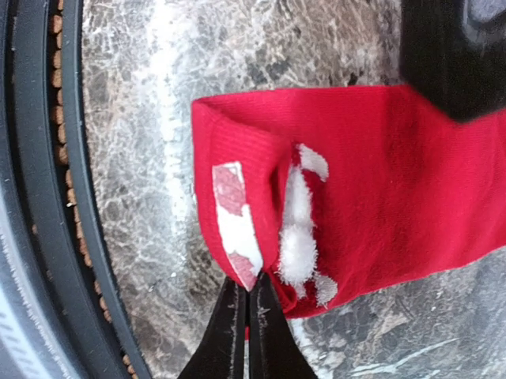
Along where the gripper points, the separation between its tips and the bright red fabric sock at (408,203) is 2.0 cm.
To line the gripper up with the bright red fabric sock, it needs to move 5.8 cm right.
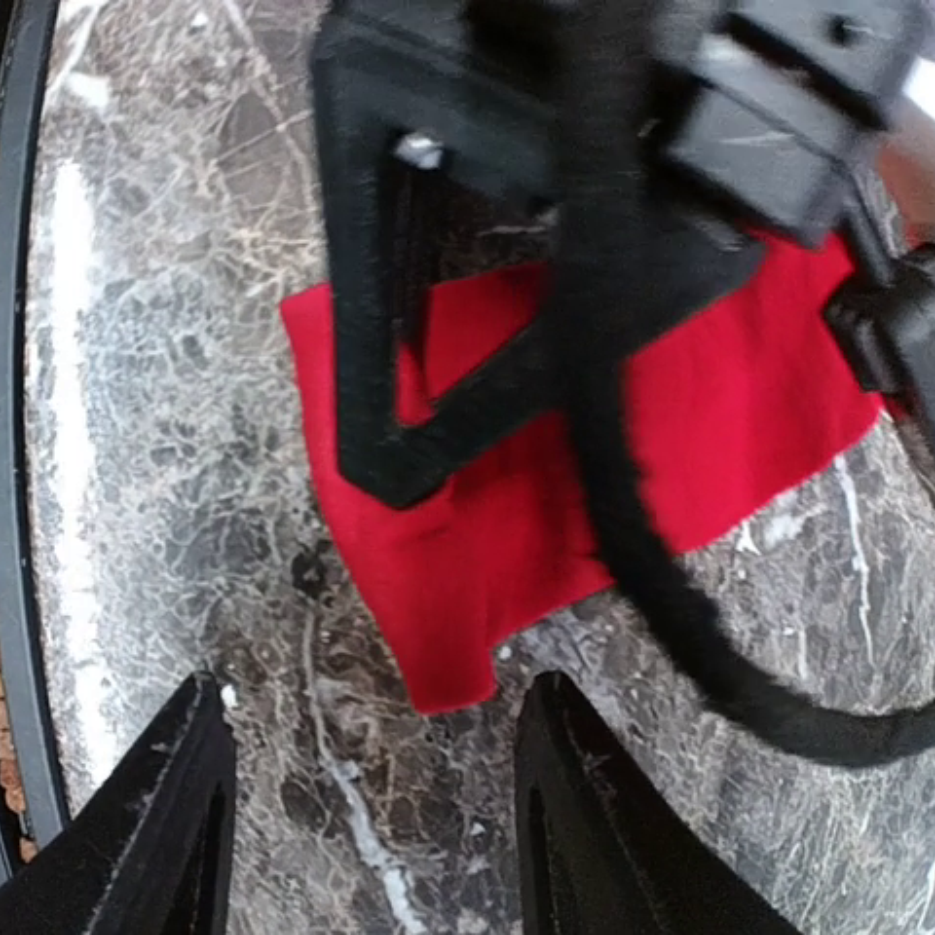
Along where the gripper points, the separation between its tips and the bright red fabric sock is 8.6 cm.
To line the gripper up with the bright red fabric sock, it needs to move 9.3 cm right.
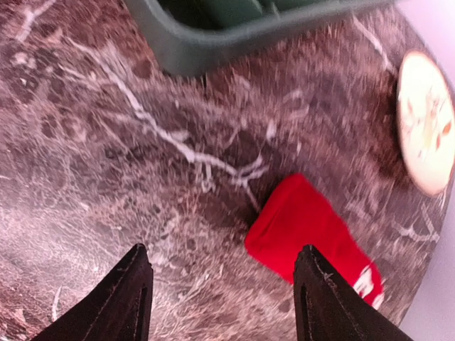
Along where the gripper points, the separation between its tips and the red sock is 9.1 cm.
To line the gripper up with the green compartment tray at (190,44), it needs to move 1.6 cm left.
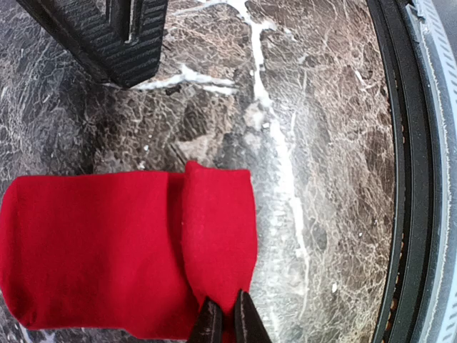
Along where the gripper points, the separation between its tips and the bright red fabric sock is 1.3 cm.
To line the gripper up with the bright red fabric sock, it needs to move 6.1 cm left.
